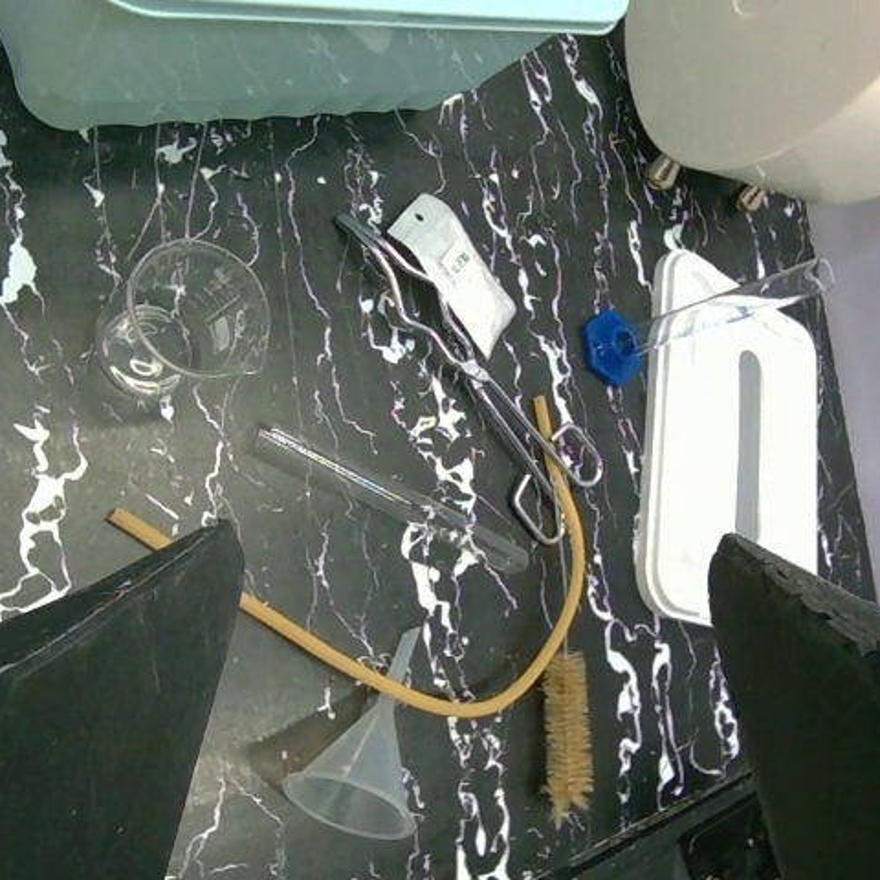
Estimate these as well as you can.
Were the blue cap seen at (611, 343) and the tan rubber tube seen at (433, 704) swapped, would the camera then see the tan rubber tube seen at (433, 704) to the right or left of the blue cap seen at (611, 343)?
right
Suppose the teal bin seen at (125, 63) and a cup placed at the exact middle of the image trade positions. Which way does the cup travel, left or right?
left
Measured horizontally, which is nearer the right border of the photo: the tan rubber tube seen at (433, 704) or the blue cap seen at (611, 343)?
the blue cap
